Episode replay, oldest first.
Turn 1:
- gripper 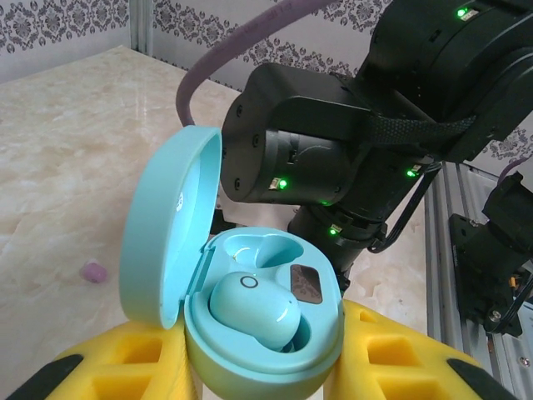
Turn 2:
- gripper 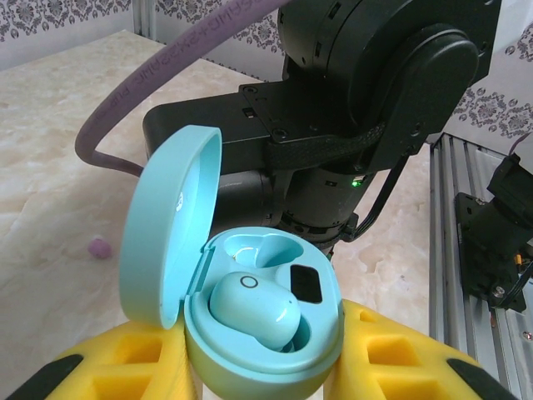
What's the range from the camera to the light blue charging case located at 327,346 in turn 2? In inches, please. approximately 2.8 in
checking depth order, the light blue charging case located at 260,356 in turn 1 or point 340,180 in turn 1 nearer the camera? the light blue charging case located at 260,356 in turn 1
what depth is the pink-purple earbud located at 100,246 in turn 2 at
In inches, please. approximately 12.5 in
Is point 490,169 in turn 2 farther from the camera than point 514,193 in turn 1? yes
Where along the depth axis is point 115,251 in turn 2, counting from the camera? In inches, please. approximately 13.0 in
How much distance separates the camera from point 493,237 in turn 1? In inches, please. approximately 16.0 in
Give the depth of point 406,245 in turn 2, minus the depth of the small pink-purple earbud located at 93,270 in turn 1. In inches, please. 4.4 in
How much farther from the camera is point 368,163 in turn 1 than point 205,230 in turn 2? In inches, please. 3.5 in
